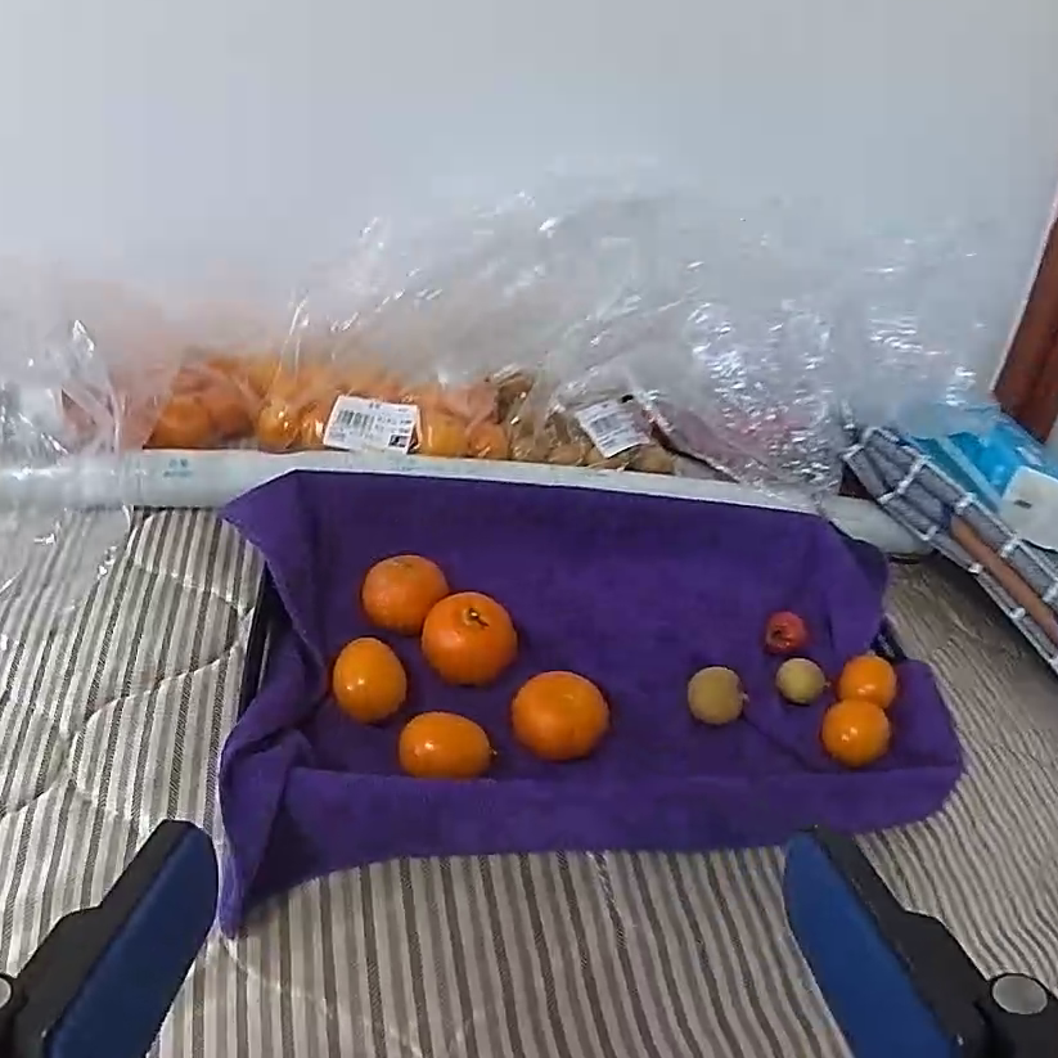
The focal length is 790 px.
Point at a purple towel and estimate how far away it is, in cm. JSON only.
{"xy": [625, 590], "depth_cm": 43.1}
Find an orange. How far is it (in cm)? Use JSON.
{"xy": [561, 712], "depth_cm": 32.8}
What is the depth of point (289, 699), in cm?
31.9
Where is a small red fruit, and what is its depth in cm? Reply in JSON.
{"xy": [782, 631], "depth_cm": 40.8}
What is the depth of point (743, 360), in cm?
50.2
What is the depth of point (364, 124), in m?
0.450
